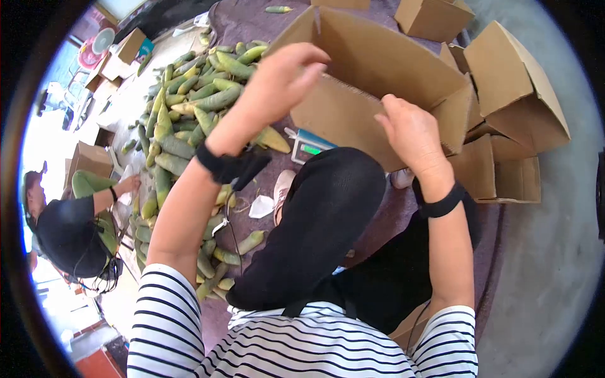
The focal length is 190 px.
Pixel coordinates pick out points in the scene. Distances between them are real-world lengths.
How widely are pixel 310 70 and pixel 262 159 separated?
0.14 meters

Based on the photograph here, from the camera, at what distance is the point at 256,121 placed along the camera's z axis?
0.18 m

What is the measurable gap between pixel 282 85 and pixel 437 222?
25.5 centimetres

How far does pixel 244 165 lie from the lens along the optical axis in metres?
0.25

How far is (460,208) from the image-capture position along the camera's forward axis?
207 mm

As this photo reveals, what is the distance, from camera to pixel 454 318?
0.18 metres

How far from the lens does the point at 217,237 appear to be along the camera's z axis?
2.177 feet

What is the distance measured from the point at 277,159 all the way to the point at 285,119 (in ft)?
0.51

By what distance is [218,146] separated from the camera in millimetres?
179

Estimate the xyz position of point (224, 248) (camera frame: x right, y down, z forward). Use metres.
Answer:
(-0.349, 0.198, 0.661)

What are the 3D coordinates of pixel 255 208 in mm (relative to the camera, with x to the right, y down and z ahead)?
(-227, 44, 692)

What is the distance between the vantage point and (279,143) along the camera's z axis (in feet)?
2.17

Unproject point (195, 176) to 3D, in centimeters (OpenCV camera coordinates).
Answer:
(-13.5, -2.2, 18.6)

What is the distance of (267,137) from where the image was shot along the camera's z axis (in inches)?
25.28

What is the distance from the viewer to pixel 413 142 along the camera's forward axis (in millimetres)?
216
